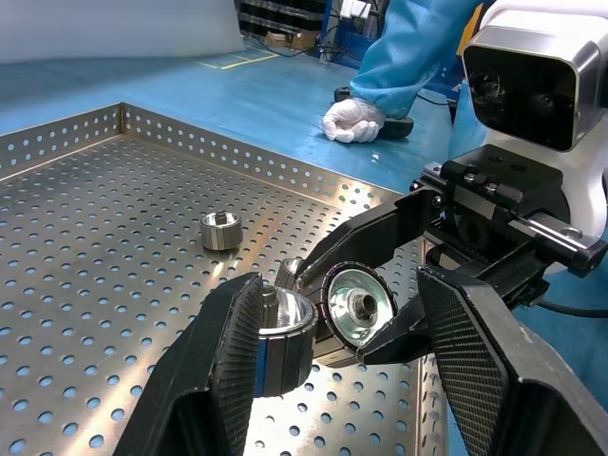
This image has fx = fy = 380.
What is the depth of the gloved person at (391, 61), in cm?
66.2
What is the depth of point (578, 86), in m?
0.111
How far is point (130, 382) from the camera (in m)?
0.215
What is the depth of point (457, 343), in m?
0.081
